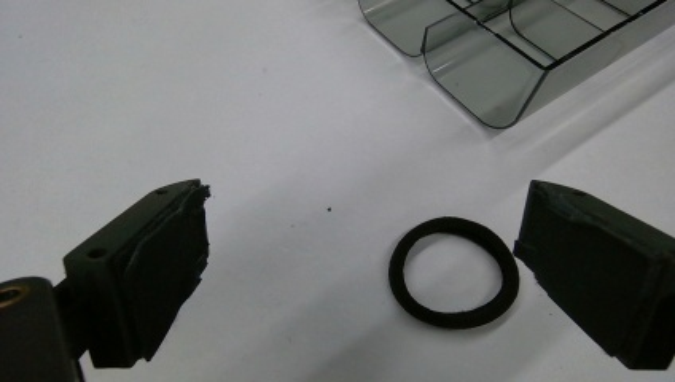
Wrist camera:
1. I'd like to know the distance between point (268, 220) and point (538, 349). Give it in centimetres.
11.4 centimetres
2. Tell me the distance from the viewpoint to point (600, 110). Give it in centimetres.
16.5 centimetres
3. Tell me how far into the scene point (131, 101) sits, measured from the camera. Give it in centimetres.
19.0 centimetres
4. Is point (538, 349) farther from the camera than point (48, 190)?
nope
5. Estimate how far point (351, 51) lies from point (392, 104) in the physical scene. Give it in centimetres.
4.6 centimetres
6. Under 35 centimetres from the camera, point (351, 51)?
yep
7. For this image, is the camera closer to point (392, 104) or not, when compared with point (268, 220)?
nope
